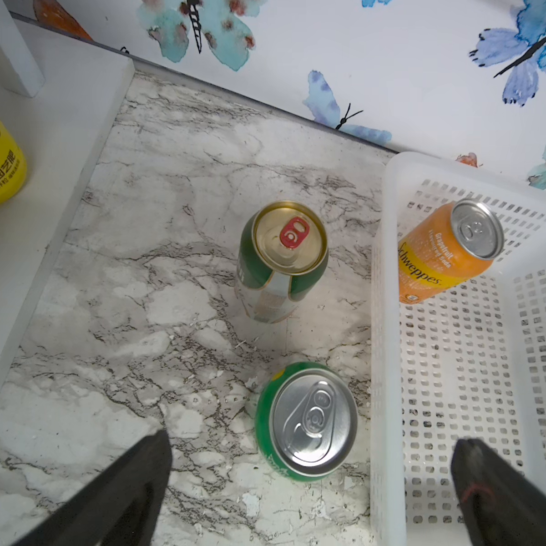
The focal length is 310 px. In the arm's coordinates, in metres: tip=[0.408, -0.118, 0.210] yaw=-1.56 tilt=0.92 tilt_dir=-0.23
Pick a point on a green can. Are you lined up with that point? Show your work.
Green can: pixel (307, 410)
Spot straight below the gripper: (266, 438)
Error right in the picture ~ 0.022 m
Error up in the picture ~ 0.014 m
Picture right, in the arm's axes = (cos(yaw), sin(yaw)) = (cos(-1.56), sin(-1.56)) = (0.011, -1.000)
Picture up, in the arm's axes = (-sin(yaw), cos(yaw)) = (1.000, 0.011)
Move = error right * picture right + error up * picture up = 0.022 * (0.011, -1.000) + 0.014 * (1.000, 0.011) = (0.014, -0.022) m
Goal = tip + move = (0.408, -0.118) + (0.014, -0.022) = (0.422, -0.140) m
Distance to move = sqrt(0.014**2 + (-0.022)**2) = 0.026 m
Lined up (within 0.02 m)? 0.026 >= 0.02, so no
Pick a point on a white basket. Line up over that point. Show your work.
White basket: pixel (513, 359)
Spot straight below the gripper: (266, 438)
Error right in the picture ~ 0.311 m
Error up in the picture ~ 0.070 m
Picture right, in the arm's axes = (cos(yaw), sin(yaw)) = (cos(-1.56), sin(-1.56)) = (0.011, -1.000)
Picture up, in the arm's axes = (-sin(yaw), cos(yaw)) = (1.000, 0.011)
Move = error right * picture right + error up * picture up = 0.311 * (0.011, -1.000) + 0.070 * (1.000, 0.011) = (0.073, -0.310) m
Goal = tip + move = (0.408, -0.118) + (0.073, -0.310) = (0.481, -0.428) m
Distance to move = sqrt(0.073**2 + (-0.310)**2) = 0.318 m
Lined up before the move (within 0.02 m)? 0.318 >= 0.02, so no
